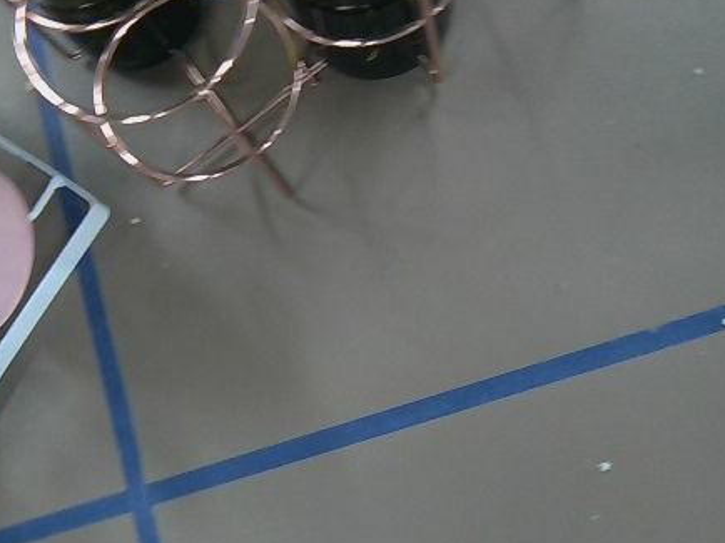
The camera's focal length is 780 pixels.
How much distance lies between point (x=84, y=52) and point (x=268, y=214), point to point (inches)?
4.9
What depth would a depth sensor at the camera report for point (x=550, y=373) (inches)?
12.8
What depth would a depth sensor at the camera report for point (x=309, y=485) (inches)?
13.0
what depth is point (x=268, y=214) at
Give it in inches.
14.1
